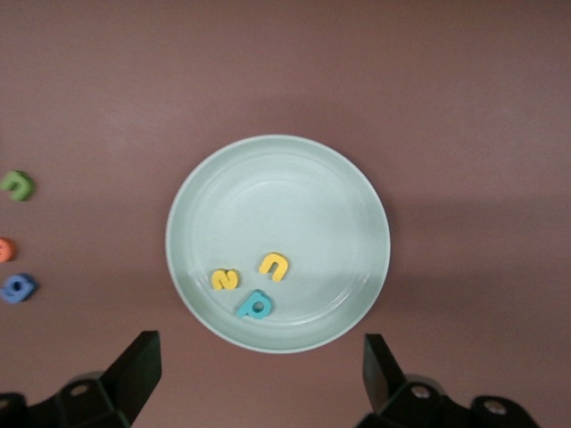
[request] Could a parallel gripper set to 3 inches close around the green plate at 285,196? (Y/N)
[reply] N
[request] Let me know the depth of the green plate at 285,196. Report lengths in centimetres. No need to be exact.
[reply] 32 centimetres
